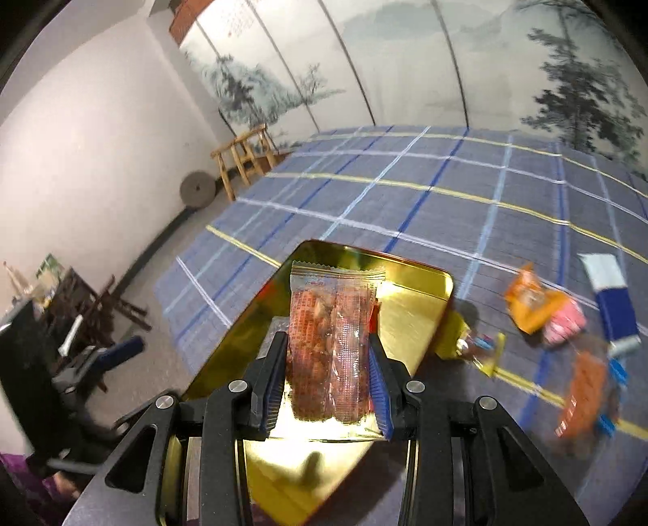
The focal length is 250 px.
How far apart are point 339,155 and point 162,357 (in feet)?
5.34

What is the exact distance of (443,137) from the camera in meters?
0.44

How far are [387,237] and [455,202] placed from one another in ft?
0.37

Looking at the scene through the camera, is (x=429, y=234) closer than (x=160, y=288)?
Yes

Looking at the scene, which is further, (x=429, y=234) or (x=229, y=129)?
(x=229, y=129)

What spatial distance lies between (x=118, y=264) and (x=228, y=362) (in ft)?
10.52

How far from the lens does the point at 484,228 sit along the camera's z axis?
0.26 m

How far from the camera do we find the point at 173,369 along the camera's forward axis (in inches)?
49.26

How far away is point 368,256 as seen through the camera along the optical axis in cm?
24.2

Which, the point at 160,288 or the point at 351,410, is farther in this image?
the point at 160,288

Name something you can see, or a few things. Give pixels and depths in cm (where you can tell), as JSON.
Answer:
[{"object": "yellow-wrapped sweet", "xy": [474, 344], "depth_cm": 16.7}, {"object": "orange-red packet", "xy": [587, 396]}, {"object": "blue-and-white bar", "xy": [612, 299]}, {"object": "orange packet", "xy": [531, 301], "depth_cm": 15.2}]

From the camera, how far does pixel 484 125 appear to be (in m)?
0.75

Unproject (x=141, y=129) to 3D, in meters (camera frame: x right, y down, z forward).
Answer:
(-2.126, -1.687, 1.944)

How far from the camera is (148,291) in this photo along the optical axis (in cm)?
204.4

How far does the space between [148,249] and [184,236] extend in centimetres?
61.2

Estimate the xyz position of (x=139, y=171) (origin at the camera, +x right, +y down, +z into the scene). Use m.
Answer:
(-2.170, -1.213, 2.149)

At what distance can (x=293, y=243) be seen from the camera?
0.38 m

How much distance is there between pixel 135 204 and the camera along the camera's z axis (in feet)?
7.44
